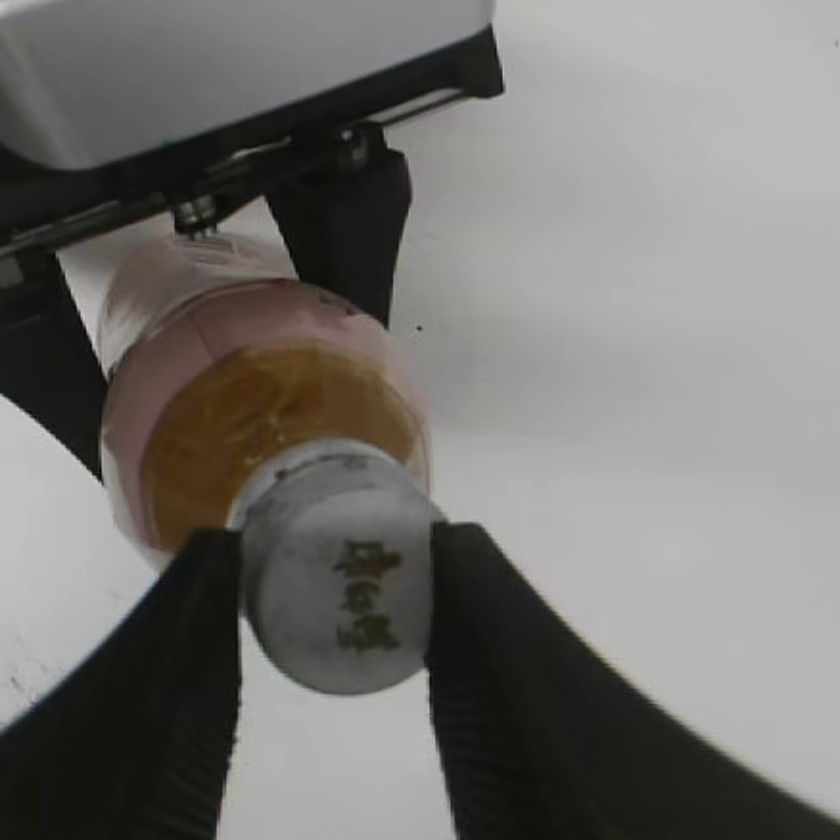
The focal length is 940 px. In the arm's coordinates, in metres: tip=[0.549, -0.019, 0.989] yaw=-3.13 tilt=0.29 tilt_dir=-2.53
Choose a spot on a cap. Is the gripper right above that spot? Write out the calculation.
Cap: at (344, 591)
Where the gripper would land: (343, 600)
Error right in the image ≈ -0.003 m
Error up in the image ≈ 0.007 m
Image right, in the arm's axes = (cos(yaw), sin(yaw)) = (cos(-3.13), sin(-3.13)) = (-1.000, -0.012)
Image up, in the arm's axes = (-sin(yaw), cos(yaw)) = (0.012, -1.000)
Move = error right * image right + error up * image up = -0.003 * (-1.000, -0.012) + 0.007 * (0.012, -1.000) = (0.003, -0.007) m
New position = tip + move = (0.549, -0.019) + (0.003, -0.007) = (0.552, -0.026) m
Length of the move = sqrt(0.003^2 + (-0.007)^2) = 0.008 m
Lined up (within 0.02 m)? 0.008 < 0.02, so yes
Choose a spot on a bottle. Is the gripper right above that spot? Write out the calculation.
Bottle: at (273, 409)
Where the gripper would land: (343, 600)
Error right in the image ≈ -0.004 m
Error up in the image ≈ 0.019 m
Image right, in the arm's axes = (cos(yaw), sin(yaw)) = (cos(-3.13), sin(-3.13)) = (-1.000, -0.012)
Image up, in the arm's axes = (-sin(yaw), cos(yaw)) = (0.012, -1.000)
Move = error right * image right + error up * image up = -0.004 * (-1.000, -0.012) + 0.019 * (0.012, -1.000) = (0.004, -0.019) m
New position = tip + move = (0.549, -0.019) + (0.004, -0.019) = (0.553, -0.038) m
Length of the move = sqrt(0.004^2 + (-0.019)^2) = 0.019 m
Lined up (within 0.02 m)? 0.019 < 0.02, so yes
